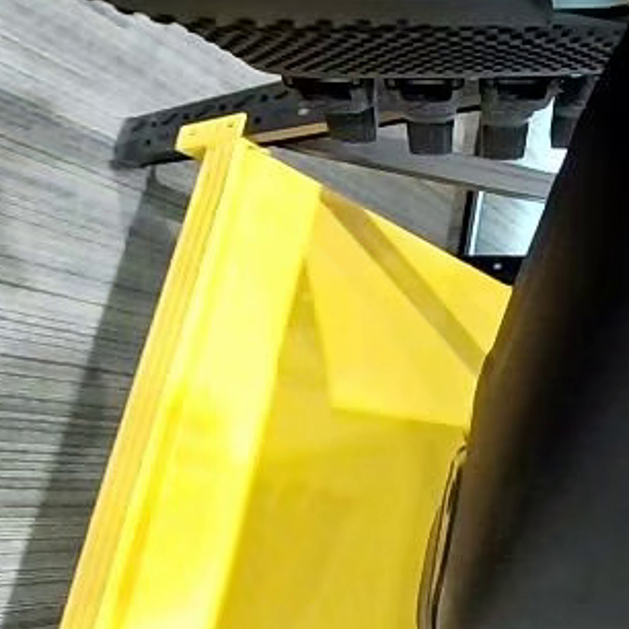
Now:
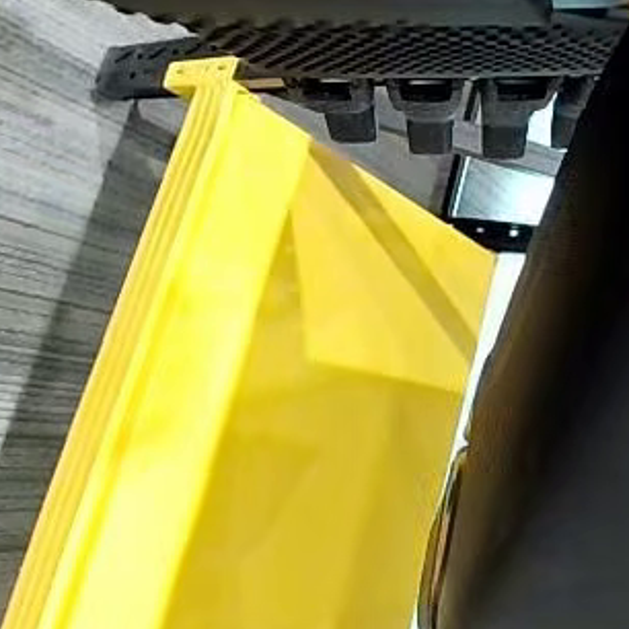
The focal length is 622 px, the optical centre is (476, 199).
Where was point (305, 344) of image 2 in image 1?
[329, 391]
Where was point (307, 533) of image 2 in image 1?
[344, 589]
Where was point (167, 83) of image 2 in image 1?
[180, 146]
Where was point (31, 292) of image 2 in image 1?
[60, 360]
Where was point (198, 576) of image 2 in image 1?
out of view
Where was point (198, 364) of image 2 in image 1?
[222, 419]
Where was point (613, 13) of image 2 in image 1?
on the gripper
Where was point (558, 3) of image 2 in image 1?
on the gripper
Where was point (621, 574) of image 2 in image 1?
on the gripper
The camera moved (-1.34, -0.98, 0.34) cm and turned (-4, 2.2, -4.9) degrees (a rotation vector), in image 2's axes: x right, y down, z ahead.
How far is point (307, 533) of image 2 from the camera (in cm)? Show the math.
Match in image 1: (344, 589)
Lens distortion: small
Without the rotation = (344, 589) rotated by (4, -2.2, 4.9) degrees = (294, 521)
Shift in x = 294 − 307 = -13 px
Pixels from centre = 294 − 476 = -182 px
Depth = (focal length × move right − pixels from centre × move ahead) / shift = (622 × (-1.34) − (-182) × 0.34) / (-13) = (-833.48 − (-61.88)) / (-13) = -771.6 / (-13) = 59.4 cm
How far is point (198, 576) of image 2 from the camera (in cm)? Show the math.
Match in image 1: out of view, so can't triangulate
Depth by eye ≈ 50.3 cm
